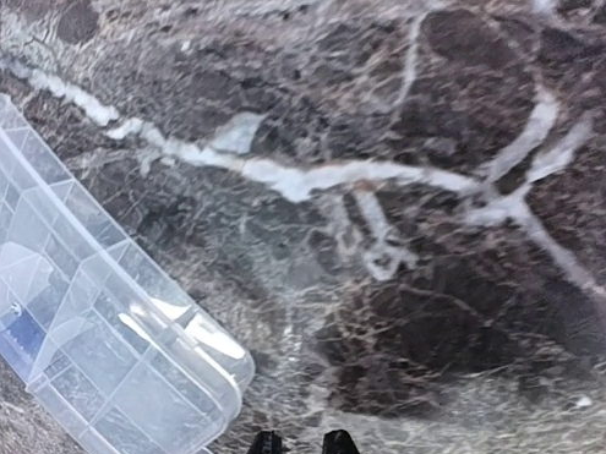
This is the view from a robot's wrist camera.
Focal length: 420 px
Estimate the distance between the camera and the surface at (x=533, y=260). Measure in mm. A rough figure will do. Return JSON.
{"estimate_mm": 81}
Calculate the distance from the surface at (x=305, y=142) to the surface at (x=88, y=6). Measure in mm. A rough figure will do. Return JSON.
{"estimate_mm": 71}
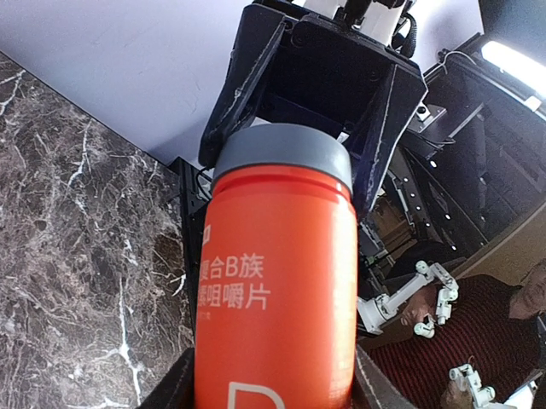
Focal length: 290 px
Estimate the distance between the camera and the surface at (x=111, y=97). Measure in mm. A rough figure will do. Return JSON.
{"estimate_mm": 537}
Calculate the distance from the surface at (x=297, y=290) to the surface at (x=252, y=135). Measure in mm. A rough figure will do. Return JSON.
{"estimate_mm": 48}
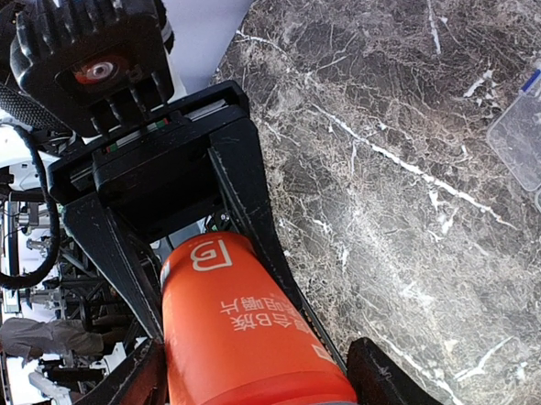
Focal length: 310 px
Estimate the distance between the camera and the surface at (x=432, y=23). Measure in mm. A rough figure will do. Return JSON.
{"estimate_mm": 268}
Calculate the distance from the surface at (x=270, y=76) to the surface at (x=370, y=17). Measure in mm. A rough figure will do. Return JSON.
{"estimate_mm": 183}
